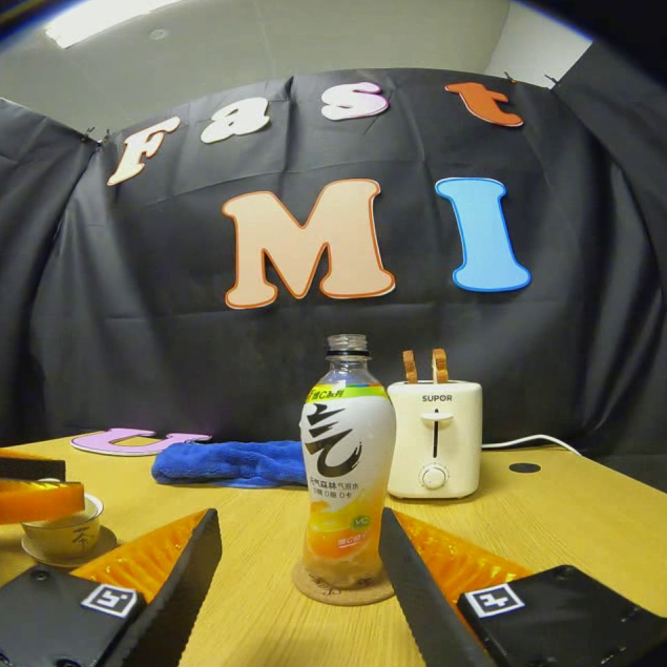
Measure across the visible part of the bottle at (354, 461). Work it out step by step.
True size ≈ 5.7 cm
Edges: (305, 461), (391, 461)
Apparent size = 391 − 305 = 86 px
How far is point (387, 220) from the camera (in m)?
0.70
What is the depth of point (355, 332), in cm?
75.0
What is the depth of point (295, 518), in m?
0.38
